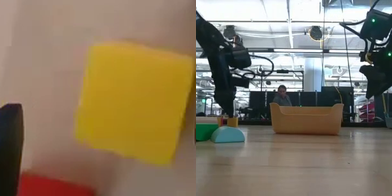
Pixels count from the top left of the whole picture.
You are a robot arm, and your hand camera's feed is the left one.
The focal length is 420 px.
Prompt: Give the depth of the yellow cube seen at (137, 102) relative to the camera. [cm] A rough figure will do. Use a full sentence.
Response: The yellow cube seen at (137, 102) lies at roughly 11 cm from the camera.

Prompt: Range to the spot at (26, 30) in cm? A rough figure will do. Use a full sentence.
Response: The picture puts the spot at (26, 30) at a depth of 15 cm.

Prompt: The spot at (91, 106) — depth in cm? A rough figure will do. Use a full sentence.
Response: Relative to the camera, the spot at (91, 106) sits at a depth of 12 cm.

